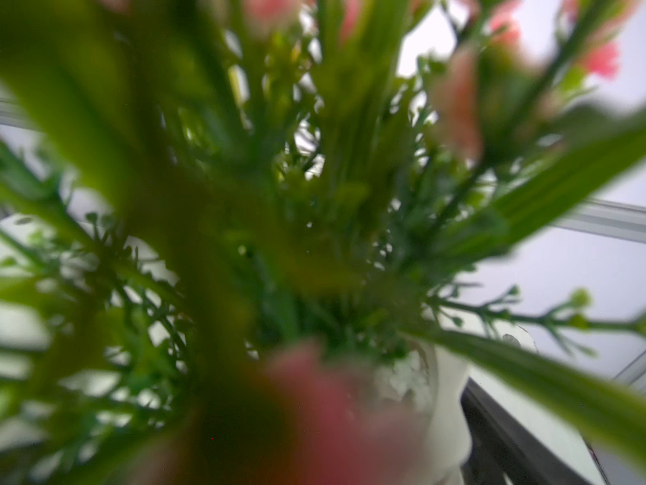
what is distance of the point at (x=630, y=271) to the camera
In cm, please.
Answer:
It's roughly 39 cm from the lens.
what is distance of the point at (x=528, y=235) to the camera
In cm, please.
Answer:
It's roughly 7 cm from the lens.
what is distance of the point at (x=513, y=450) to the camera
In cm, please.
Answer:
It's roughly 7 cm from the lens.
what is distance of the point at (x=472, y=264) to the camera
In cm, please.
Answer:
It's roughly 8 cm from the lens.
what is distance of the point at (x=479, y=403) to the camera
In cm, please.
Answer:
It's roughly 8 cm from the lens.
what is distance of the point at (x=590, y=212) to the camera
In cm, please.
Answer:
It's roughly 37 cm from the lens.
What's the camera depth reading for the point at (x=185, y=460), in cm?
Answer:
The depth is 6 cm.
